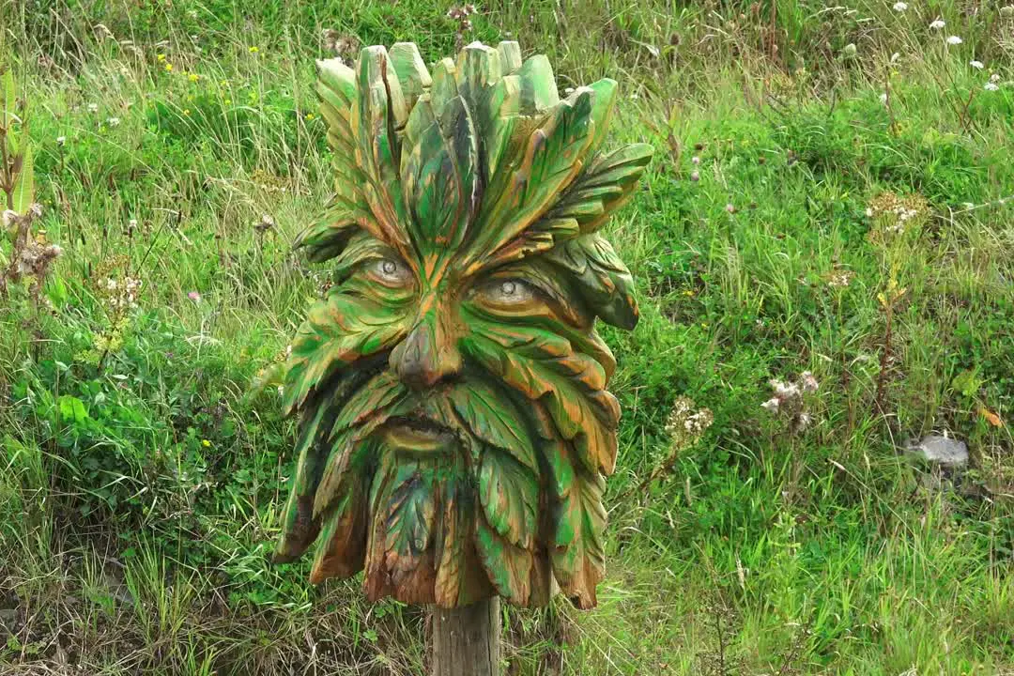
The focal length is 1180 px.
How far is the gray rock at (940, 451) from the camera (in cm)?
377.9
